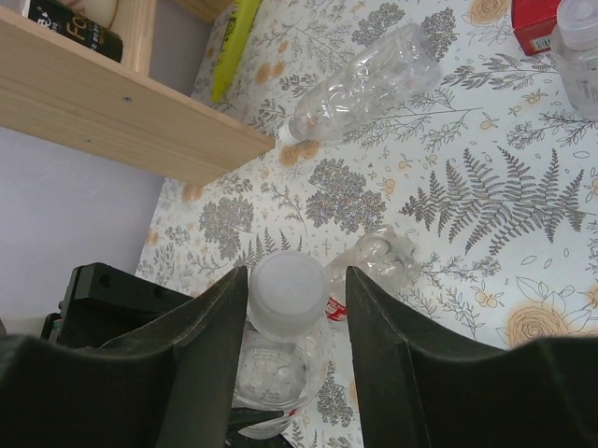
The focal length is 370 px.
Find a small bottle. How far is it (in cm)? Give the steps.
Pixel: (397, 67)
Opposite edges: (279, 133), (430, 49)
Size in pixels = sqrt((430 - 279)^2 + (133 - 49)^2) = 173 px
Actual size ≈ 20.2 cm
Distance = focal length * actual size / size in pixels = 370 * 20.2 / 173 = 43.2 cm
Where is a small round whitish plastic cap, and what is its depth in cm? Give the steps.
Pixel: (290, 287)
Opposite edges: (286, 340), (290, 251)
Size in pixels = sqrt((290 - 286)^2 + (340 - 251)^2) = 89 px
Actual size ≈ 3.4 cm
Distance = focal length * actual size / size in pixels = 370 * 3.4 / 89 = 14.1 cm
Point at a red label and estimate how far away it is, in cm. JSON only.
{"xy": [334, 310], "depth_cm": 37.1}
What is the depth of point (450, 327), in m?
0.330
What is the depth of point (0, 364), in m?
0.033
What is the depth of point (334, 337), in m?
0.414
